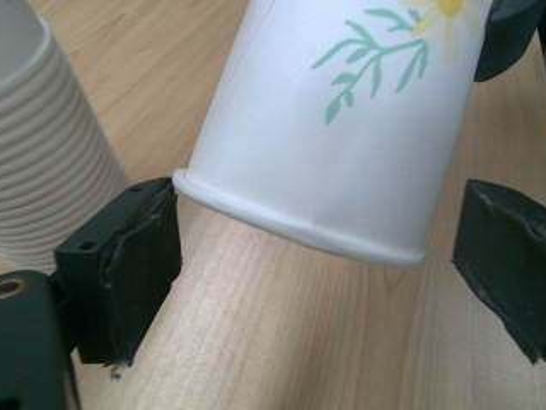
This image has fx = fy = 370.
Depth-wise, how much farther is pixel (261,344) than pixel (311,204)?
8.1 cm
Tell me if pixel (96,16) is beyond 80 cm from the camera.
no
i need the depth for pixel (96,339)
7.4 cm
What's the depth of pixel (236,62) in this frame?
9.4 cm
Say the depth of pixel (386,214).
8.7 cm
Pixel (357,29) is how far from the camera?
8.1 cm
